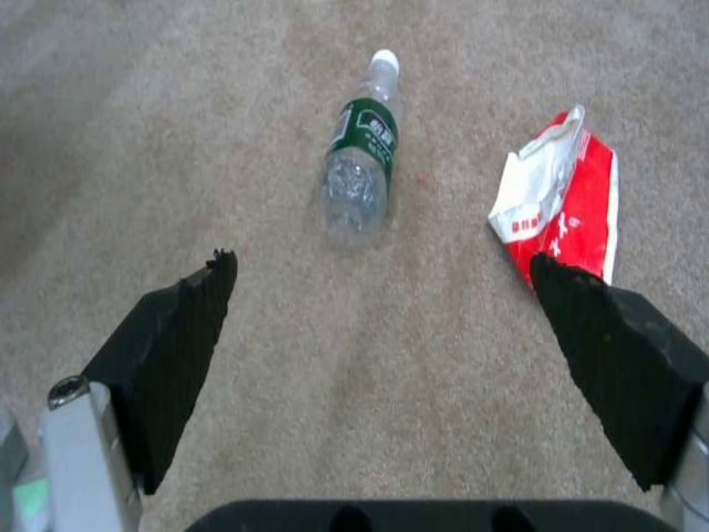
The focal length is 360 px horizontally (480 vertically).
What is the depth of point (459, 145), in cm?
36.4
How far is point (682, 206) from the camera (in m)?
0.33
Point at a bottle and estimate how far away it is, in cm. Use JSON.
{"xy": [362, 163], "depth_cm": 27.4}
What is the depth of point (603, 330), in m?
0.09
